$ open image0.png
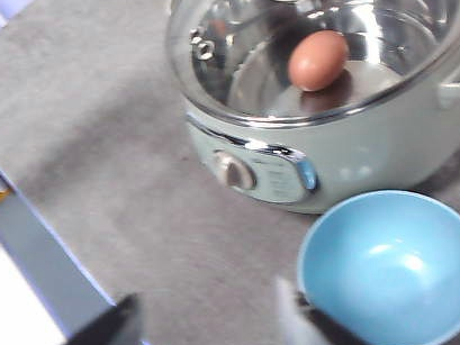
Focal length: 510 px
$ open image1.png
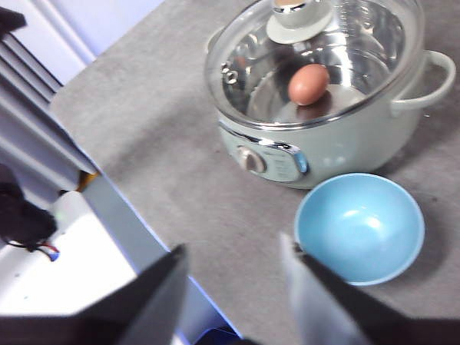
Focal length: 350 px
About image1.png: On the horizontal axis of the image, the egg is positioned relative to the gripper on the right.
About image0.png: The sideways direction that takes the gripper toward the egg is right.
